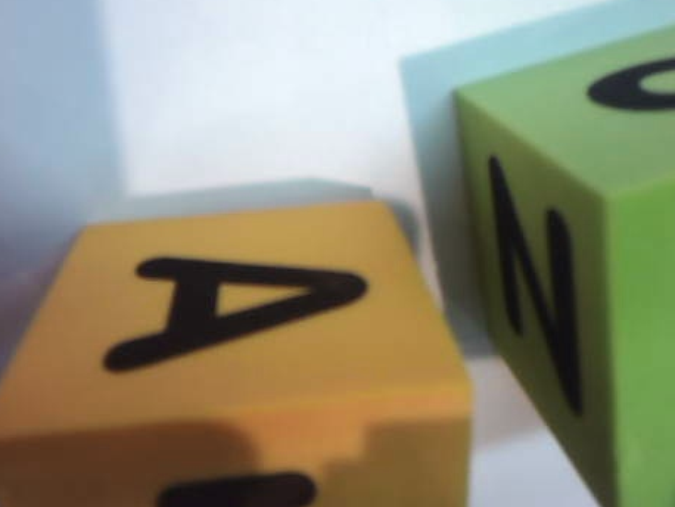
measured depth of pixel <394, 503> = 7 cm
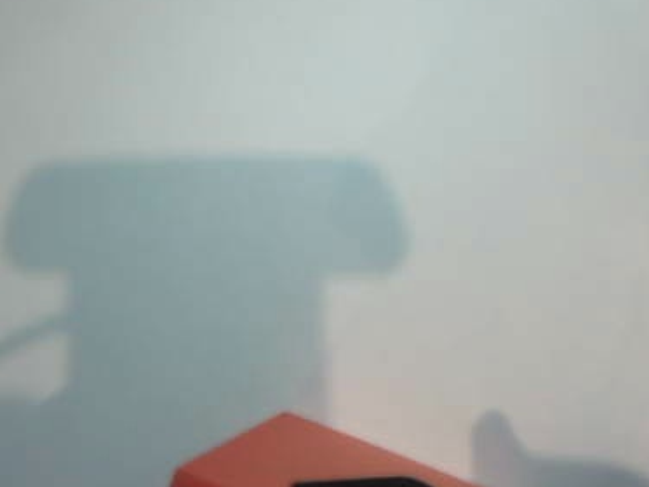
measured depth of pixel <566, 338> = 15 cm
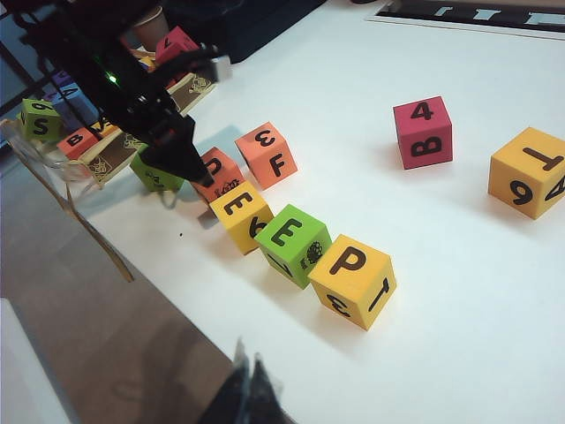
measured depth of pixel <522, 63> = 50 cm
